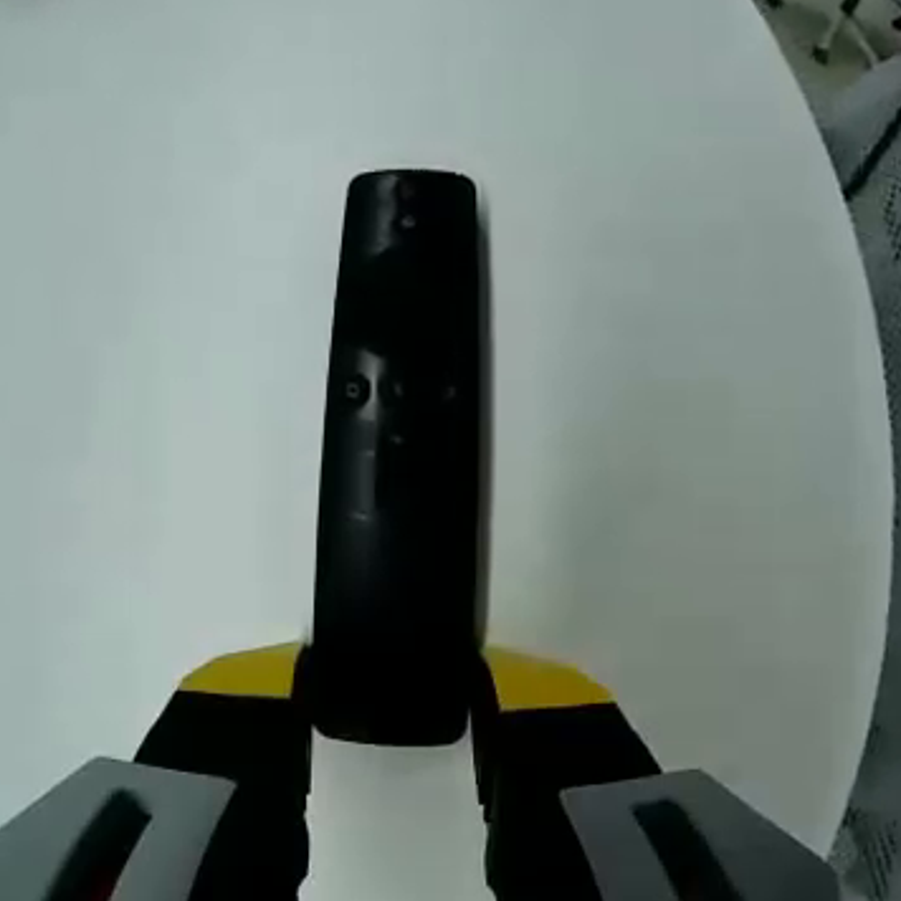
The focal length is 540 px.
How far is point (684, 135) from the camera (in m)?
0.171
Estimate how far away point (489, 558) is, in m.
0.134
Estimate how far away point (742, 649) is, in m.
0.121
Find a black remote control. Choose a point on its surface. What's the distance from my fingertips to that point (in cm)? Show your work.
Where the fingertips would meet: at (389, 587), depth ≈ 12.4 cm
Black remote control: at (393, 656), depth ≈ 10.9 cm
Forward = object depth - fingertip depth = 10.9 - 12.4 = -1.5 cm
Right of the fingertips ≈ 0.1 cm
Down from the fingertips ≈ 1.1 cm
Distance = √(forward² + right² + down²) = √((-1.5)² + 0.1² + 1.1²) = 1.9 cm
